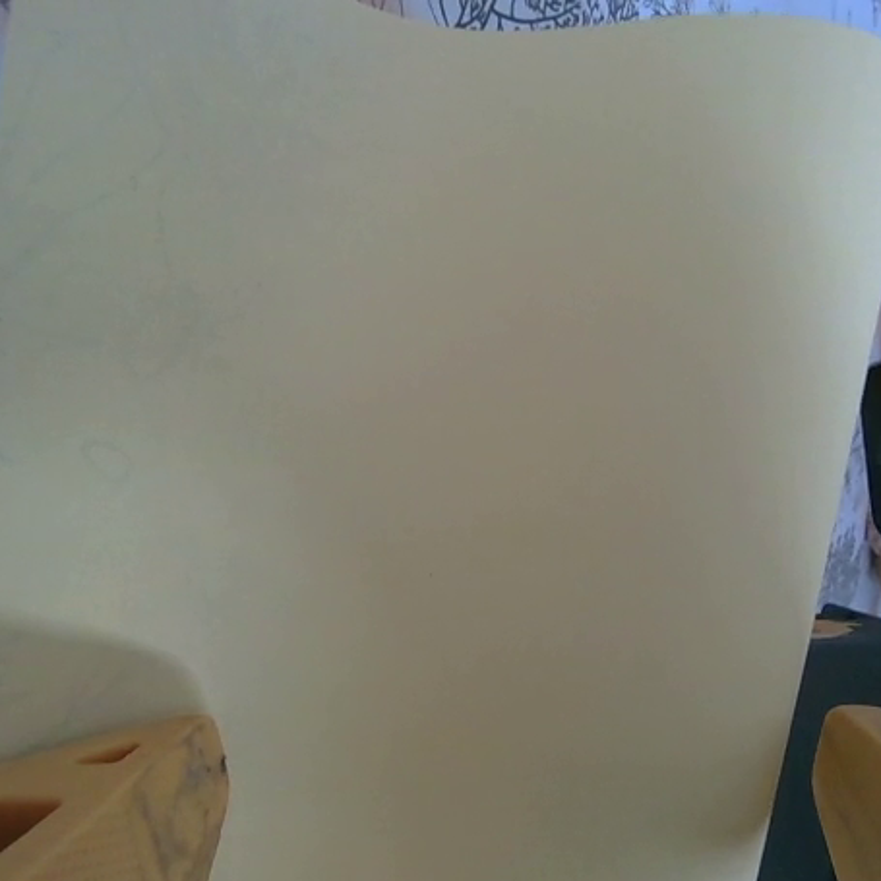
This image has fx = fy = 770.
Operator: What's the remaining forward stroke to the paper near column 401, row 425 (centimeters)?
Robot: 3.1 cm
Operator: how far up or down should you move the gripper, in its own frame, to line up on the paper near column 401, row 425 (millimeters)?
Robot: up by 30 mm
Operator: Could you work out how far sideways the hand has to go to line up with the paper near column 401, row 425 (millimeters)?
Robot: left by 17 mm
